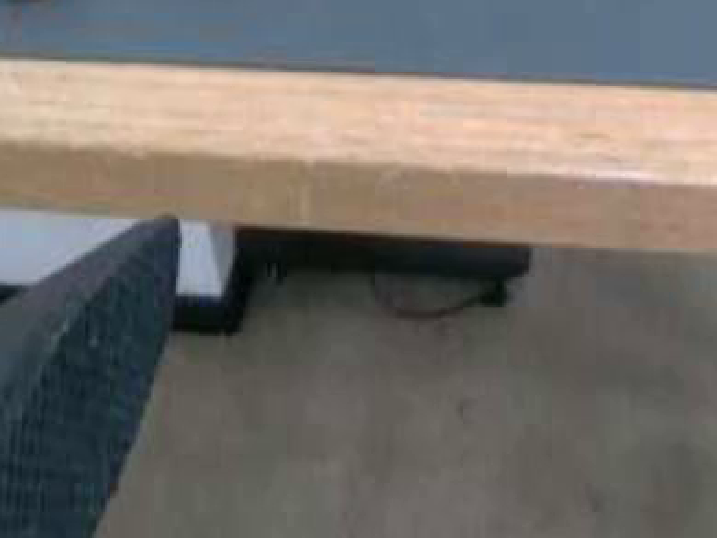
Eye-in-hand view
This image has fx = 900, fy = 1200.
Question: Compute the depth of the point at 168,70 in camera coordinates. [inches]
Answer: Estimated at 11.8 in.

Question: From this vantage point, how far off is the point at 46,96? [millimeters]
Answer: I'd say 298 mm.

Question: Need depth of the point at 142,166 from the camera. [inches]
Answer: 10.8 in from the camera.

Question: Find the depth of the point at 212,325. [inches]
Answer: It's about 50.5 in away.

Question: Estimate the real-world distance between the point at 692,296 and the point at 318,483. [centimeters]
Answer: Roughly 56.9 cm in a straight line.

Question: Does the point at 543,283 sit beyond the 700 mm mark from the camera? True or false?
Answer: true

